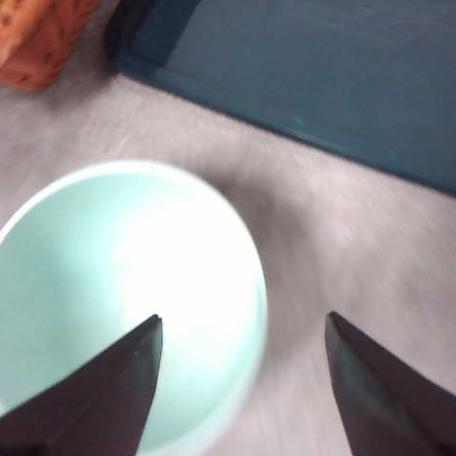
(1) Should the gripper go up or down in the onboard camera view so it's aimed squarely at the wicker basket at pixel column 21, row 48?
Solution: up
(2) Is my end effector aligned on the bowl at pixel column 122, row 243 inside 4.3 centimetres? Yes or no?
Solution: no
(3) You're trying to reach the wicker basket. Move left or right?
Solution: left
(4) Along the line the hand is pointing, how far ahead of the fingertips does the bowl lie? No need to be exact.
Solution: approx. 10 centimetres
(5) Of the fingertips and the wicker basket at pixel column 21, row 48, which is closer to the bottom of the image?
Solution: the fingertips
